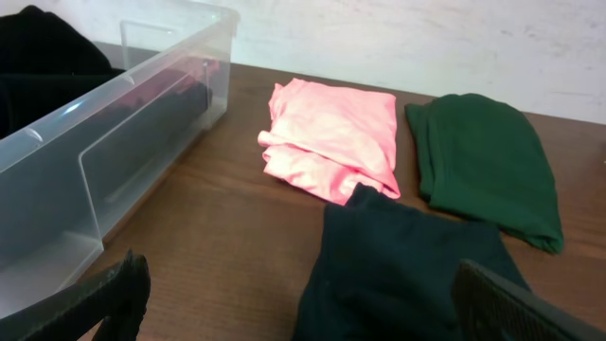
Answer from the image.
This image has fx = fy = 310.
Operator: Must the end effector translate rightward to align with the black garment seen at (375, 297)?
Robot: Yes
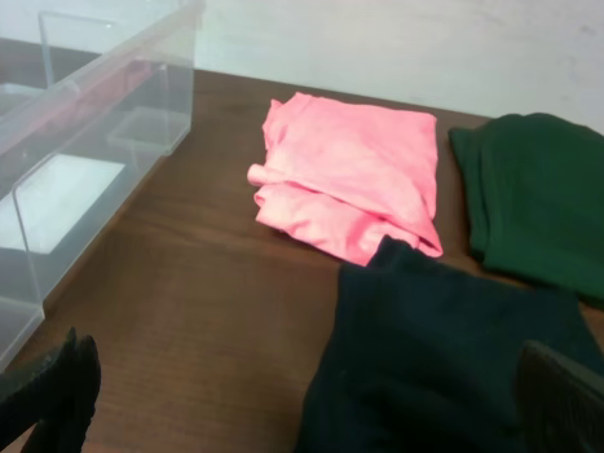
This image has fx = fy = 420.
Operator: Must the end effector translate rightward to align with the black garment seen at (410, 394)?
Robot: Yes
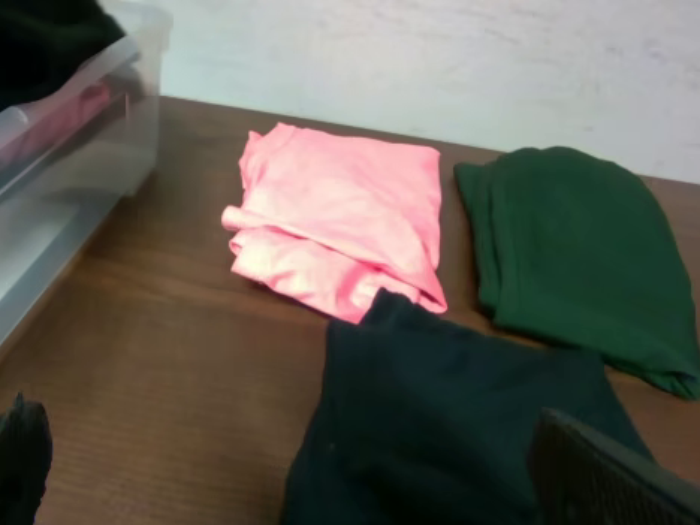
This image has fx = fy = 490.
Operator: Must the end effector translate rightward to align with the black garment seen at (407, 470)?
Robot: Yes
